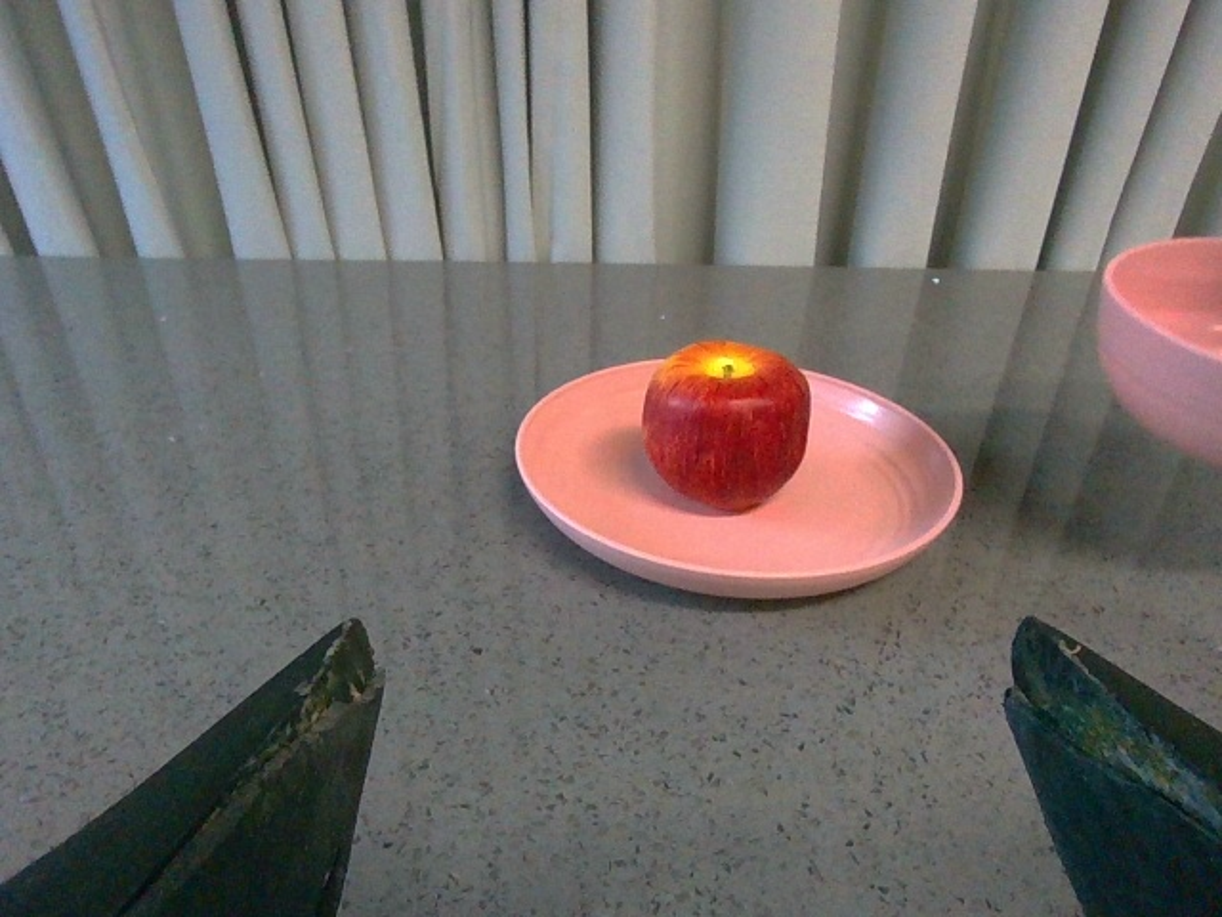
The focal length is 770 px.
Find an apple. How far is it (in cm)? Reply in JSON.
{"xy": [728, 402], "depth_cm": 29.9}
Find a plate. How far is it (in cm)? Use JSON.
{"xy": [875, 488], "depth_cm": 35.1}
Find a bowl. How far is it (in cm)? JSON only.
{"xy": [1142, 373], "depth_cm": 27.2}
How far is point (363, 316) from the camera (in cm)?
57.7
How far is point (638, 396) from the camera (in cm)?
41.3
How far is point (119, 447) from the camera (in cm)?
38.9
